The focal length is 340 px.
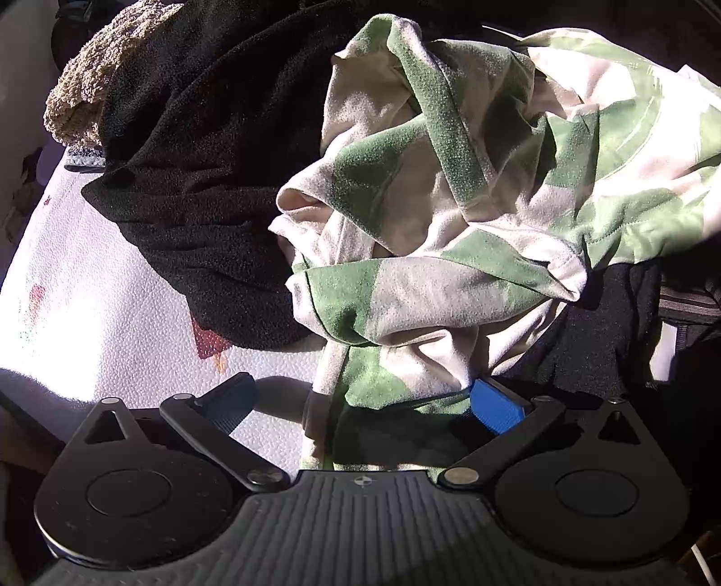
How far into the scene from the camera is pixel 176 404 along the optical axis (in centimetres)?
8.6

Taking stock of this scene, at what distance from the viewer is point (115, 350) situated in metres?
0.165

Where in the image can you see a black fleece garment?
(203, 180)

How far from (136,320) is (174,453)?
0.146 m

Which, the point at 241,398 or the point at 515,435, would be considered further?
the point at 241,398

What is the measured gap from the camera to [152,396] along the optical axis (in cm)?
15.8

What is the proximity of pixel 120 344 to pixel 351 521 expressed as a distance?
18.9cm

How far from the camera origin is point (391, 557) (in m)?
0.040

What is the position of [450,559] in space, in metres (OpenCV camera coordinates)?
(0.014, 0.040, 0.039)

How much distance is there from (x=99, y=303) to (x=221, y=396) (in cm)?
14.6

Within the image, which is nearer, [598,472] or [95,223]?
[598,472]

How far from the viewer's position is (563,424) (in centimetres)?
7.8

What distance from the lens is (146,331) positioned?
0.168 metres

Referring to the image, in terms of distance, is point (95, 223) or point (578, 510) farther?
point (95, 223)

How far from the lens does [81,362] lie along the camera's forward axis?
166mm

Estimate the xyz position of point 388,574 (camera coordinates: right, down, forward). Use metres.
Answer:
(0.004, 0.040, 0.037)

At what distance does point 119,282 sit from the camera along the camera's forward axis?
0.176 m

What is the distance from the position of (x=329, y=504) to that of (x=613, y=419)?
0.083 metres
